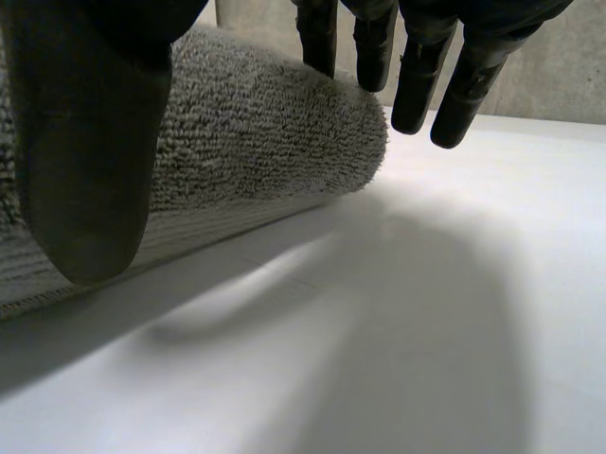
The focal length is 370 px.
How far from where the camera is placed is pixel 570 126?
48.4 centimetres

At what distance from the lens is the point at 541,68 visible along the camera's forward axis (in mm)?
513

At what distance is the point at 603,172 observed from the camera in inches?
11.51

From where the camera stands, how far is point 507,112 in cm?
55.5

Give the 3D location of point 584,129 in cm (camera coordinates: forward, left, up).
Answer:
(46.4, -35.8, 11.9)

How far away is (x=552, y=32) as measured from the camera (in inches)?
19.42

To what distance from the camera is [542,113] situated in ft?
1.74

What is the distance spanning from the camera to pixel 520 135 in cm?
42.5

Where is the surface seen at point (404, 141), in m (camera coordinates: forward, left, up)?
(0.372, -0.105, 0.083)

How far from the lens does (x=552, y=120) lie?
520mm

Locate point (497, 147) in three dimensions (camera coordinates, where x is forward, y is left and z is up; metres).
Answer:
(0.365, -0.195, 0.076)

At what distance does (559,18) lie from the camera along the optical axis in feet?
1.59
